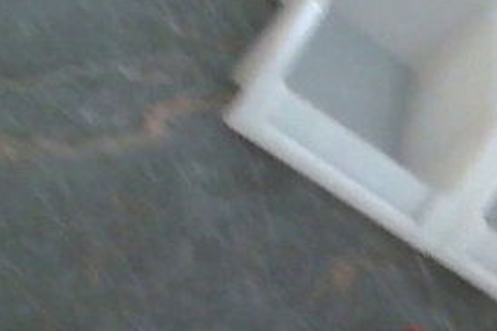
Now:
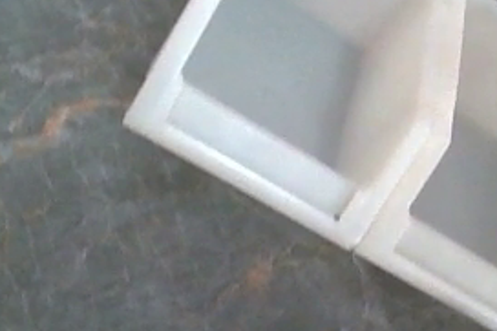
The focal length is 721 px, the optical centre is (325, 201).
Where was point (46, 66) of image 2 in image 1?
[143, 68]
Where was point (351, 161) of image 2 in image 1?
[425, 169]
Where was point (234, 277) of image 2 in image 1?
[320, 275]
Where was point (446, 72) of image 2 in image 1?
out of view
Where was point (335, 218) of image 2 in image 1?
[416, 221]
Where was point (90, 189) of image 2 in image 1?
[189, 185]
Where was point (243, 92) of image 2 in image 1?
[315, 103]
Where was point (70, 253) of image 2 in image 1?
[176, 244]
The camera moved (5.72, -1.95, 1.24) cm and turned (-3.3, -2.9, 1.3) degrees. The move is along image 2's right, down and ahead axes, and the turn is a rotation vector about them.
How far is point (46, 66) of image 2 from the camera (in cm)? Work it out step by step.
Match in image 1: (143, 68)
Lens distortion: small
Without the rotation = (143, 68) rotated by (3.3, 2.9, -1.3) degrees = (176, 30)
Shift in x = 176 − 46 = 130 px
Pixels from centre = 176 − 325 = -149 px
Depth = (focal length × move right − pixels from centre × move ahead) / shift = (721 × 5.72 − (-149) × 1.24) / 130 = (4124.12 − (-184.76)) / 130 = 4308.88 / 130 = 33.1 cm
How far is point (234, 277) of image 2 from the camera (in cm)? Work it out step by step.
Match in image 1: (320, 275)
Lens distortion: small
Without the rotation = (320, 275) rotated by (3.3, 2.9, -1.3) degrees = (358, 233)
Shift in x = 358 − 234 = 124 px
Pixels from centre = 358 − 325 = 33 px
Depth = (focal length × move right − pixels from centre × move ahead) / shift = (721 × 5.72 − 33 × 1.24) / 124 = (4124.12 − 40.92) / 124 = 4083.2 / 124 = 32.9 cm
